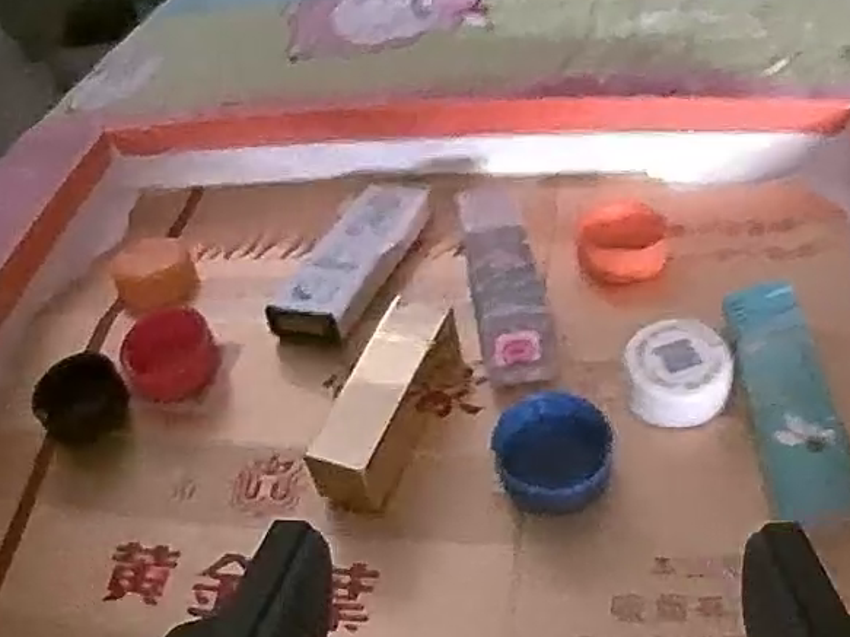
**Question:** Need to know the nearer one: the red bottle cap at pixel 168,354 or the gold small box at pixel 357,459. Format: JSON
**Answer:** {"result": "gold small box"}

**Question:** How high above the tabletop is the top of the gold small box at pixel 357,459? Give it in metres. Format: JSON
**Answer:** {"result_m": 0.024}

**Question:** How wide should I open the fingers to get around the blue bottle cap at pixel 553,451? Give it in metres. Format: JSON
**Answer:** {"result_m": 0.030}

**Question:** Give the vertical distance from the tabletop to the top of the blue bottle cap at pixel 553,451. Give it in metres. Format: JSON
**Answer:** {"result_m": 0.019}

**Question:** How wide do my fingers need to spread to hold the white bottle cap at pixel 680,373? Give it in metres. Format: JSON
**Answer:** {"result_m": 0.029}

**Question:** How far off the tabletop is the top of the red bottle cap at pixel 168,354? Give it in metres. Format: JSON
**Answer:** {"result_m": 0.021}

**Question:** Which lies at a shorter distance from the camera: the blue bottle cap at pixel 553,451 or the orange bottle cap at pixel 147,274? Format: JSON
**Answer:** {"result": "blue bottle cap"}

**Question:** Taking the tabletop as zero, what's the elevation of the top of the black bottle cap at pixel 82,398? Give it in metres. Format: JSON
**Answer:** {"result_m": 0.017}

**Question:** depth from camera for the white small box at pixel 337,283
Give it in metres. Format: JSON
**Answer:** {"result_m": 0.270}

